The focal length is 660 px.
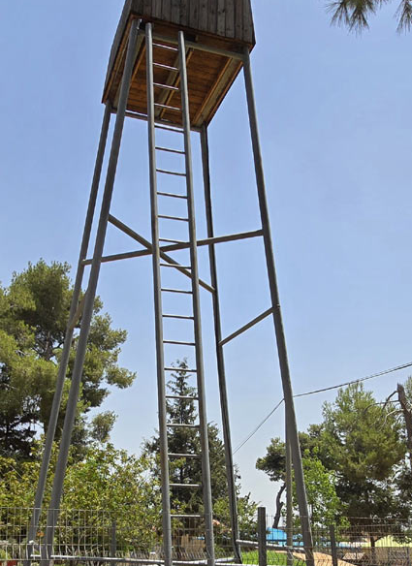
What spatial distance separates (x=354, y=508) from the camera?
3483cm

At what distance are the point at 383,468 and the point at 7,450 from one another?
19339 millimetres

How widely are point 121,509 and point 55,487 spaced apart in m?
6.16

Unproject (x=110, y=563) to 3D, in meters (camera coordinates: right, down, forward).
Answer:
(-1.22, 3.62, 8.23)

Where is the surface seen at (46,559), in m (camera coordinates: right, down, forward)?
(-1.23, 2.13, 4.89)

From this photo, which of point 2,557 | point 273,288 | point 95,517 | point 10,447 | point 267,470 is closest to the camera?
point 2,557

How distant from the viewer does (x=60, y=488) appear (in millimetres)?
6480

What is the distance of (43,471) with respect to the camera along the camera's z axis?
24.6ft

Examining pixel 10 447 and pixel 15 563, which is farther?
pixel 10 447

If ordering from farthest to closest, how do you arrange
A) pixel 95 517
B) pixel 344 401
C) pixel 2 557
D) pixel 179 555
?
pixel 344 401 > pixel 95 517 > pixel 179 555 > pixel 2 557

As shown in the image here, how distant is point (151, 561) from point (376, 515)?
3064 centimetres

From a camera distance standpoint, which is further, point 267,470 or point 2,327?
point 267,470

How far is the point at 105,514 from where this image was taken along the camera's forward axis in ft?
42.5

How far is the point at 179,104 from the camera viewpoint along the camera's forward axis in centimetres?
944

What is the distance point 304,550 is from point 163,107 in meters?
5.26

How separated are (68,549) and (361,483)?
3006 centimetres

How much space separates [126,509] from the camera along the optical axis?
12636mm

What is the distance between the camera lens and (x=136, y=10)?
7.67 meters

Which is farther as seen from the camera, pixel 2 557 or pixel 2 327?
pixel 2 327

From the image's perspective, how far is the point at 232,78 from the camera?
8.96 m

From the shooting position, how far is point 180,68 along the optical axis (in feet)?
24.9

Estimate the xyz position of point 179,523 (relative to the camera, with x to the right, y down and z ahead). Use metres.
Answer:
(-0.31, 2.88, 7.72)

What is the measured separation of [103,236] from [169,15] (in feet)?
8.81
